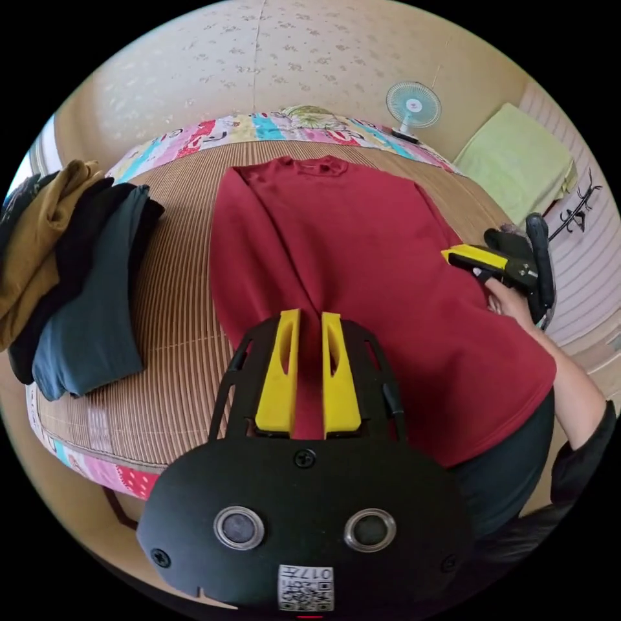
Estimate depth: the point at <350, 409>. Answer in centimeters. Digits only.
6.8
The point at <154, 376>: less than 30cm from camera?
yep
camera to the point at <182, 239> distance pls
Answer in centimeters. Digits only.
26.7
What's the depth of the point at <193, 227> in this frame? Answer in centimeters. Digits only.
28.1
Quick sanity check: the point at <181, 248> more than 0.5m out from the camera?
nope
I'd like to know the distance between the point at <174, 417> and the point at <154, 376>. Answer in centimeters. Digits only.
5.9
